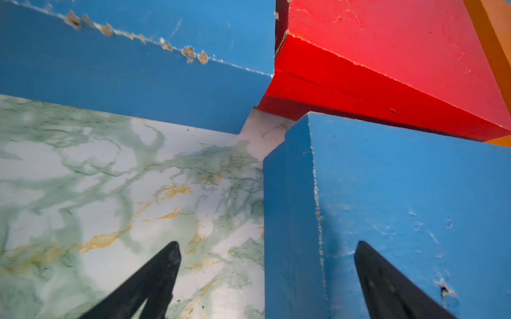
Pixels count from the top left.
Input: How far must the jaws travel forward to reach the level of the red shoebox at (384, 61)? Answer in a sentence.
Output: Projected onto the approach axis, the distance from the fingertips to the red shoebox at (384, 61) comes to 5.3 in.
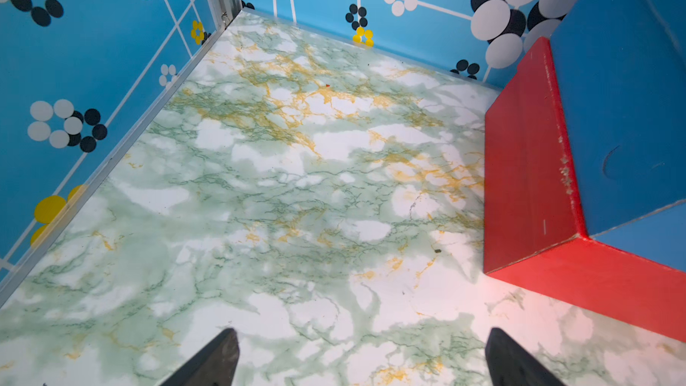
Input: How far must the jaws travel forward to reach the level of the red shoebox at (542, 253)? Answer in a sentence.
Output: Projected onto the approach axis, the distance from the fingertips to the red shoebox at (542, 253) comes to 4.1 in.
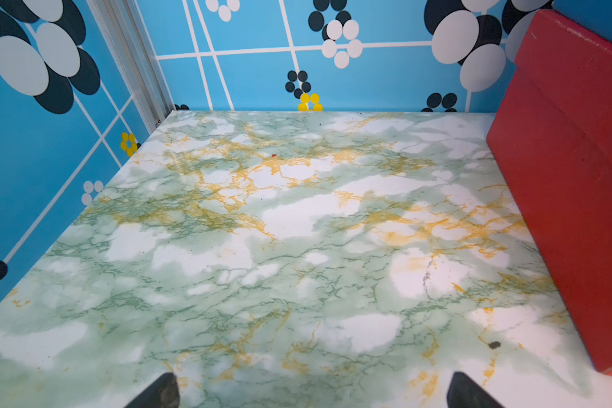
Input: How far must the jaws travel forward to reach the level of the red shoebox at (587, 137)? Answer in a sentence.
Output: Projected onto the approach axis, the distance from the fingertips to the red shoebox at (587, 137) comes to 4.8 in.
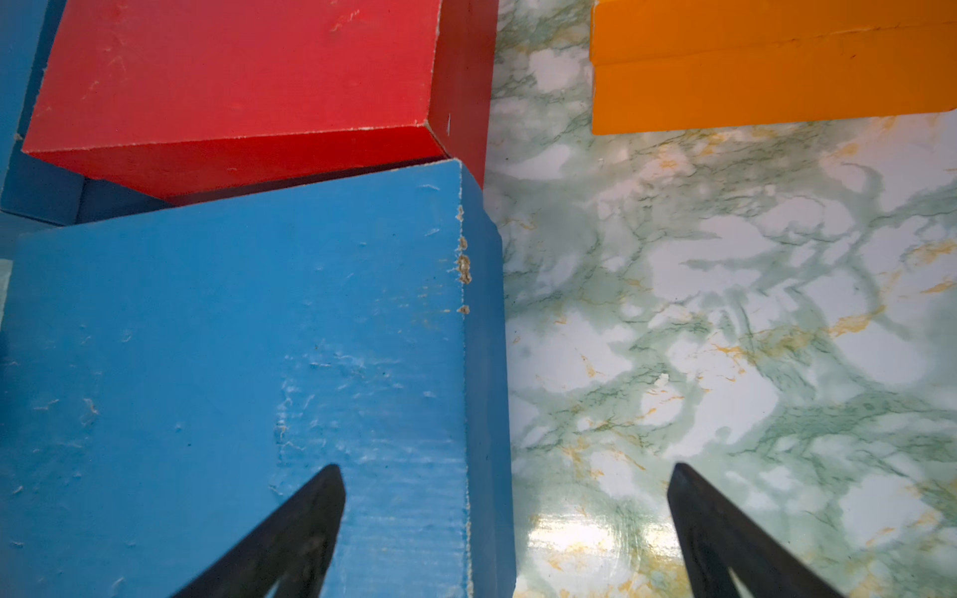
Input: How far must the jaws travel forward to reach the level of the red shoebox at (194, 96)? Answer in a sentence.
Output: Projected onto the approach axis, the distance from the fingertips to the red shoebox at (194, 96) comes to 7.4 in.
